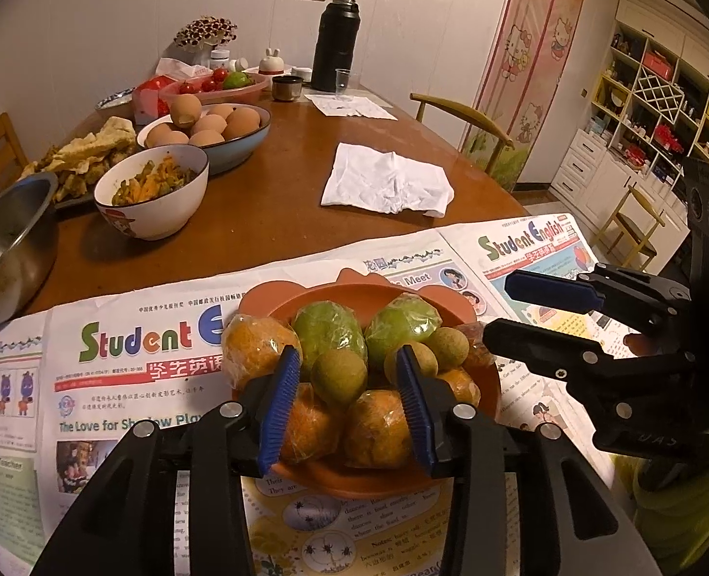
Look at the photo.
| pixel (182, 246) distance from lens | 9.1 inches. |
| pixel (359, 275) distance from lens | 8.1 inches. |
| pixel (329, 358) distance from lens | 5.0 inches. |
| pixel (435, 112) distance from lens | 52.1 inches. |
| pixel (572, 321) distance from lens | 10.1 inches. |
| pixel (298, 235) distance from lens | 10.4 inches. |
